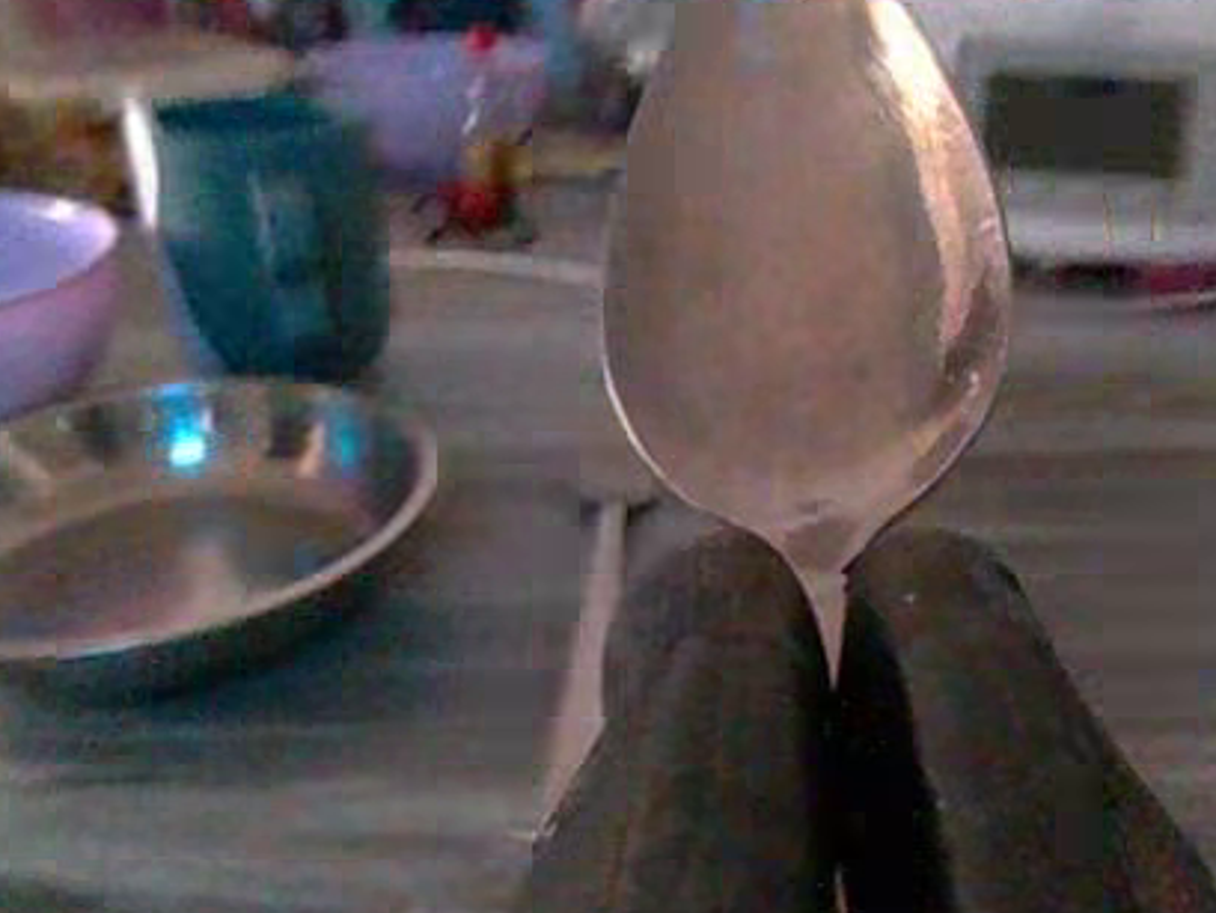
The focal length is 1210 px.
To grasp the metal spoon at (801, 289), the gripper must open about 4.5 cm.
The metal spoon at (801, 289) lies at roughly 12.1 cm from the camera.
